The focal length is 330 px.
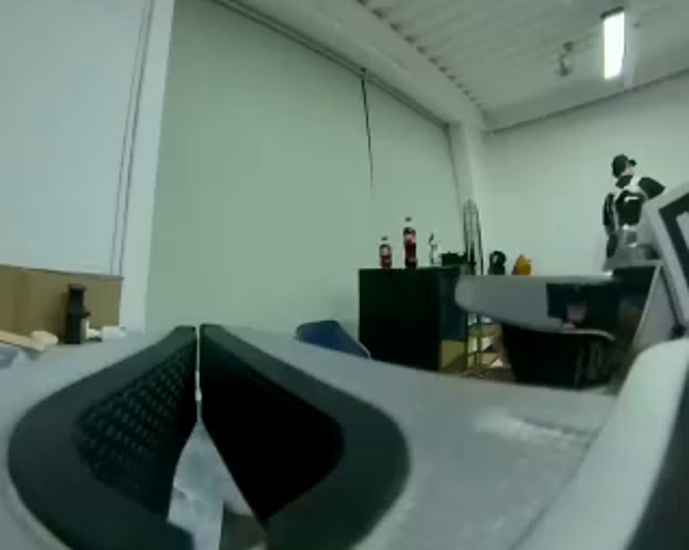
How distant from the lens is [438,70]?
3.250 m

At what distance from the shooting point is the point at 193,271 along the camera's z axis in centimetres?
132.8

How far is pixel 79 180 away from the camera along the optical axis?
75.5 centimetres

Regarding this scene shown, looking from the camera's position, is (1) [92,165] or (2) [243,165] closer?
(1) [92,165]

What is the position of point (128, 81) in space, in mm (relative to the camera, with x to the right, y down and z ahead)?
(-732, -675, 842)

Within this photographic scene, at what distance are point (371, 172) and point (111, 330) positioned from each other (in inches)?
83.48

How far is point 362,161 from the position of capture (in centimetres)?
239.5

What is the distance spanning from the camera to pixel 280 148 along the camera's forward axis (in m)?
1.718

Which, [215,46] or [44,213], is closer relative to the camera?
[44,213]

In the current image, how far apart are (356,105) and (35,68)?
2.213 m

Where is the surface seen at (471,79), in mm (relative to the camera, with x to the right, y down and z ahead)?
(1632, -2099, 3555)

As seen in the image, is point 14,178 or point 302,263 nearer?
point 14,178

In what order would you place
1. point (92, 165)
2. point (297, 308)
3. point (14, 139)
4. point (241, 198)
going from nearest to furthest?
1. point (14, 139)
2. point (92, 165)
3. point (241, 198)
4. point (297, 308)

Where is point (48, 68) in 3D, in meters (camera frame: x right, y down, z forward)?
(-0.906, -0.628, 0.599)

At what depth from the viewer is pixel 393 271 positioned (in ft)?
5.357

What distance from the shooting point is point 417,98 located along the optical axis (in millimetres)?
3217

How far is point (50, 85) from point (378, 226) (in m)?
2.247

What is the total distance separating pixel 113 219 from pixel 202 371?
3.382ft

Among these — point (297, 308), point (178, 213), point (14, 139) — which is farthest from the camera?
point (297, 308)

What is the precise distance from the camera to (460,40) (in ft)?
8.995

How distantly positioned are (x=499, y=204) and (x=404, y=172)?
7.391 ft

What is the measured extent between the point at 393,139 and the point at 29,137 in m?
2.722

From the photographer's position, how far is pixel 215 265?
4.640 ft
